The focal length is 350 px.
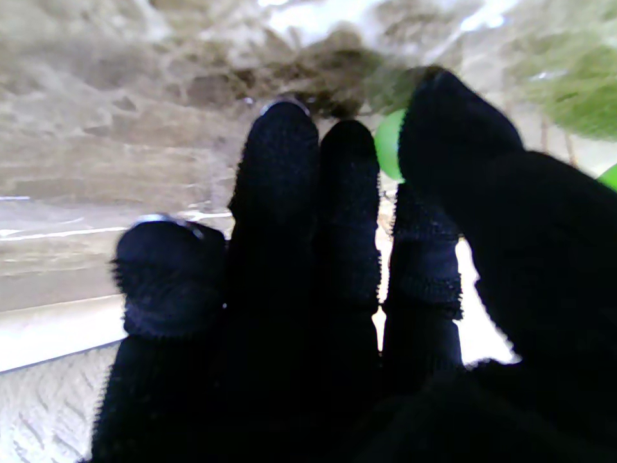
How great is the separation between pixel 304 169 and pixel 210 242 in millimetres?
30

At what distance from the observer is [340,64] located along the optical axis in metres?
0.077

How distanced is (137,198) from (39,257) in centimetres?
13.4

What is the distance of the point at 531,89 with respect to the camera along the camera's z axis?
10.8cm

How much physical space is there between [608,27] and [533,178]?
0.057 m

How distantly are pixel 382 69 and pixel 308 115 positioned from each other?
0.071ft

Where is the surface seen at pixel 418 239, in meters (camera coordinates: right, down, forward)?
(0.034, 0.002, 0.109)

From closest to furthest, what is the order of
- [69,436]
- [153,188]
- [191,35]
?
[191,35] < [153,188] < [69,436]

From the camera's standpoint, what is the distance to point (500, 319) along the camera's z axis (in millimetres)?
60

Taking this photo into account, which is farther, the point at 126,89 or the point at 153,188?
the point at 153,188

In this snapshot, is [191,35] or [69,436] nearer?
[191,35]

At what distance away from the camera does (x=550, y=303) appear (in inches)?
2.08

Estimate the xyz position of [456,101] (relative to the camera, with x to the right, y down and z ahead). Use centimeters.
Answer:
(3.3, -2.9, 7.7)

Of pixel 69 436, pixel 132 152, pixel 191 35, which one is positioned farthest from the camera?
pixel 69 436

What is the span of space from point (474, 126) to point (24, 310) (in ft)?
1.107

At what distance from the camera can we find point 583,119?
0.445 ft

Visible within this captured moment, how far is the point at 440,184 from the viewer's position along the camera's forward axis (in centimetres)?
7.3

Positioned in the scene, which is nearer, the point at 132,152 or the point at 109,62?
the point at 109,62

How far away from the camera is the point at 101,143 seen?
0.312 ft

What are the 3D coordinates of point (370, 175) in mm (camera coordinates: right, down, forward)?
(19, -17, 105)

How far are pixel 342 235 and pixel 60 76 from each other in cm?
7.5

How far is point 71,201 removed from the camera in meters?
0.135

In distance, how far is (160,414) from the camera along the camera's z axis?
0.080 metres
